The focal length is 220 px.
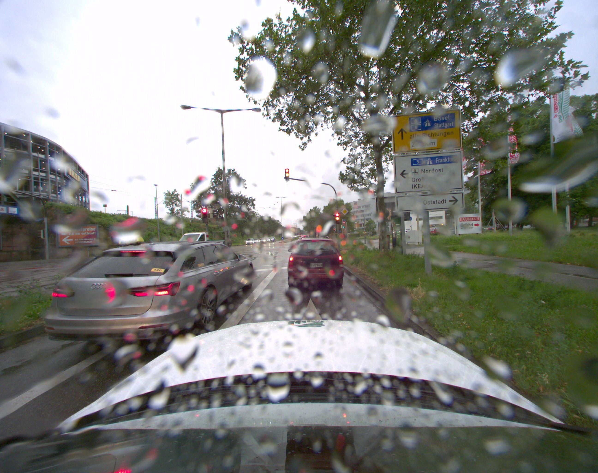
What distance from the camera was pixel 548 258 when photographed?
8.91 meters

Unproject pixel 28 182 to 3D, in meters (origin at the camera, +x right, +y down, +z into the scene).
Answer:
(-69.46, -13.26, 56.68)

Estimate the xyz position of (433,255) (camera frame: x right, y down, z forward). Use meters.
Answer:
(7.39, 1.13, 12.72)

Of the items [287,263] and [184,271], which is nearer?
[184,271]

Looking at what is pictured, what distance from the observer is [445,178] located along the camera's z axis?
6.64 metres

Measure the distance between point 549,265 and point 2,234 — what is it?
155 feet

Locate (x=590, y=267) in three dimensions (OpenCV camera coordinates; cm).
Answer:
(945, 103, 736)

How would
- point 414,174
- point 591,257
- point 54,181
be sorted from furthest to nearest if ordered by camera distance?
point 54,181 → point 591,257 → point 414,174

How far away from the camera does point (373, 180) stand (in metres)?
7.00

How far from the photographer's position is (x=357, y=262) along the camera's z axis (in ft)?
31.9

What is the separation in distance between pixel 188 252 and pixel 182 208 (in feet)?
162

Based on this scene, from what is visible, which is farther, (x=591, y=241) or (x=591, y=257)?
(x=591, y=241)

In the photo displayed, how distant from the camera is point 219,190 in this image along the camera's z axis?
201 ft

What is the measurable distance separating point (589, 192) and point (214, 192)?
2688 inches

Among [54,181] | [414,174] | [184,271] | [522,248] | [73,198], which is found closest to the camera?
[184,271]

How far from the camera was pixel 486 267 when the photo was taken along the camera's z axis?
7505mm

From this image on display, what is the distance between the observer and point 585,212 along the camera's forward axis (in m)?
8.02

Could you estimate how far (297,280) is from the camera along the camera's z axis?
6170 millimetres

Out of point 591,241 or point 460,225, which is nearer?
point 591,241

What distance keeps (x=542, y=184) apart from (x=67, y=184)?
110124 mm

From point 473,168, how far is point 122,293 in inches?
328

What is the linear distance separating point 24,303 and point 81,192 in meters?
105

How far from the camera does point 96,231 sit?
30.3 m
